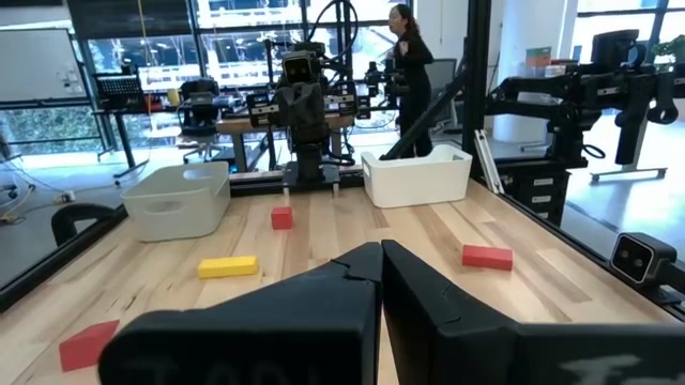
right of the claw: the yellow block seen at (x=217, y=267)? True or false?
False.
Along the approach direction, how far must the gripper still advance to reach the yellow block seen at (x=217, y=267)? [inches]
11.6 in.
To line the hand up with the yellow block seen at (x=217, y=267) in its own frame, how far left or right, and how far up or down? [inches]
7.0 in to the left, 7.3 in down.
